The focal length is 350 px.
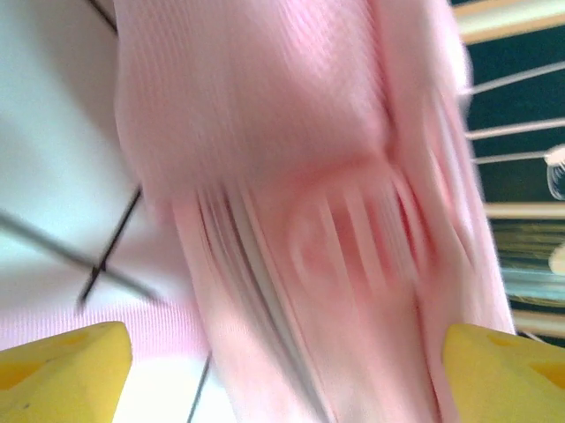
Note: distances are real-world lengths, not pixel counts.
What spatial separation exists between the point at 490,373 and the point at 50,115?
0.552ft

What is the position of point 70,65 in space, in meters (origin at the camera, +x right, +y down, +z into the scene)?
(-0.088, -0.062, 0.144)

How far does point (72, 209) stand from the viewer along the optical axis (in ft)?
0.478

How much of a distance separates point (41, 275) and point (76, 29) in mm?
103

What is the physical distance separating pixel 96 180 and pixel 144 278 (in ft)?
0.179

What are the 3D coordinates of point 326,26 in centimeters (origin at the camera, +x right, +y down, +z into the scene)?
(1.6, -6.7, 12.4)

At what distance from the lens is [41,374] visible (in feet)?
0.212

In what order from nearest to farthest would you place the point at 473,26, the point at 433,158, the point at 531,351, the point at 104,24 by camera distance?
1. the point at 531,351
2. the point at 433,158
3. the point at 104,24
4. the point at 473,26

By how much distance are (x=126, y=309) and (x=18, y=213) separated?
0.214ft

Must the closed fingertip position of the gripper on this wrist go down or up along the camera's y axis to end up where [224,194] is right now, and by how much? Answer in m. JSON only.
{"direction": "up", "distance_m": 0.042}

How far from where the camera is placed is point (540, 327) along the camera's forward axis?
2.302ft

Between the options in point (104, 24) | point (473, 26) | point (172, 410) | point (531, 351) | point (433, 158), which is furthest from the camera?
point (473, 26)

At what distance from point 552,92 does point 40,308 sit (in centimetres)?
50.1

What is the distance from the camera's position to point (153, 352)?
0.182 m

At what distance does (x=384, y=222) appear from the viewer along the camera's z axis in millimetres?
126

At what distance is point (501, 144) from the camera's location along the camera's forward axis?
0.467 metres

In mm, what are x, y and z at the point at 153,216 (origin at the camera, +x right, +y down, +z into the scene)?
(-66, 1, 180)

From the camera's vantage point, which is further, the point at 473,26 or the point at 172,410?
the point at 473,26

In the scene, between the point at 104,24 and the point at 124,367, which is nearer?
the point at 124,367

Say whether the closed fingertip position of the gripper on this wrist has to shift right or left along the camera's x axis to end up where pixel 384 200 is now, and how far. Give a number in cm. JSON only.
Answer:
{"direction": "right", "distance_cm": 3.6}

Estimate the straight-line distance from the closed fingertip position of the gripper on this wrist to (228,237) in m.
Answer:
0.060

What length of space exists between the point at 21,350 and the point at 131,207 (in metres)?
0.104

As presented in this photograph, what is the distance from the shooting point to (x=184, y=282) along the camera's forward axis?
0.202m

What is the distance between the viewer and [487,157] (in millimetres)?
492

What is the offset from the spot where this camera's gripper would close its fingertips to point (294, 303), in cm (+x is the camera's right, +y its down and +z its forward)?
(0.4, 0.2, 4.8)

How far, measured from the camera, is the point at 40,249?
13.4 cm

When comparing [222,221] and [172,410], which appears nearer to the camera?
[222,221]
